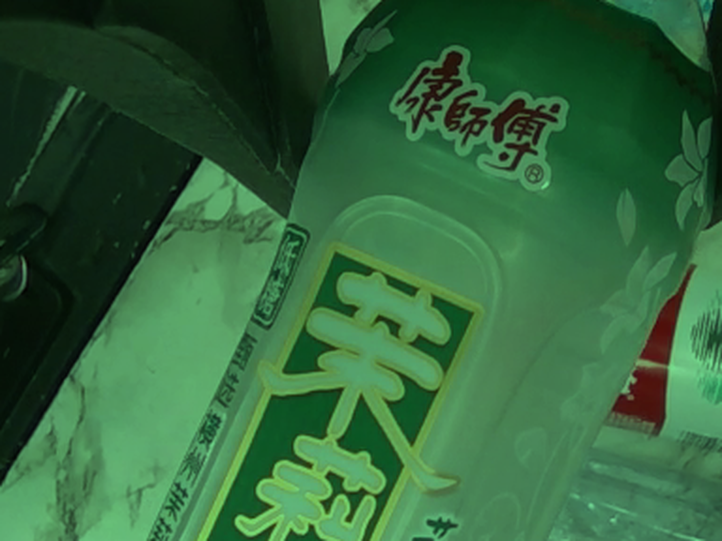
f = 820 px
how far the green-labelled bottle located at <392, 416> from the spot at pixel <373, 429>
0.1 inches.

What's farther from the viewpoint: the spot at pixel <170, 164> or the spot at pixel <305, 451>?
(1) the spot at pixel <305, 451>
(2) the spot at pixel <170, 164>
(2) the spot at pixel <170, 164>

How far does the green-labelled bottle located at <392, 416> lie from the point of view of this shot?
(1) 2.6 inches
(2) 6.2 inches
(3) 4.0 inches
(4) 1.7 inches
(3) 4.0 inches

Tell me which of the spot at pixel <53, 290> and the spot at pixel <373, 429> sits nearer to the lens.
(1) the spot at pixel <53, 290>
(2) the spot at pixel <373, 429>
(2) the spot at pixel <373, 429>

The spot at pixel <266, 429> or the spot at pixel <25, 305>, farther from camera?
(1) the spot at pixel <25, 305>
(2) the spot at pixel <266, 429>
(1) the spot at pixel <25, 305>

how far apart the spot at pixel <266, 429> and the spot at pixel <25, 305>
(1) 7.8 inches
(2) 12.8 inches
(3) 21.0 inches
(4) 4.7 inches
(2) 12.8 inches

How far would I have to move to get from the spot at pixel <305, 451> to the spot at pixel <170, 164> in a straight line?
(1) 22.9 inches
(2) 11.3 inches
(2) 11.3 inches

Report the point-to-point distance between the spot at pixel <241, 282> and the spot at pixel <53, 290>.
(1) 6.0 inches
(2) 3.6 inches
(2) 3.6 inches

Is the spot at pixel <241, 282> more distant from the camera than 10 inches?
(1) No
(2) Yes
(2) Yes

